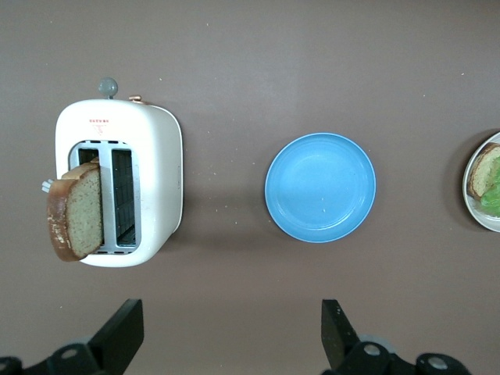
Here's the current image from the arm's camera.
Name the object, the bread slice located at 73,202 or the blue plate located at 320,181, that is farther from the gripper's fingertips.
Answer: the blue plate
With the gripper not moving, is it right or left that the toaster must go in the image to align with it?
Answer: right
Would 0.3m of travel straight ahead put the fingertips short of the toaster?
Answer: nope
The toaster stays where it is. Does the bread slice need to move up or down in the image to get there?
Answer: up
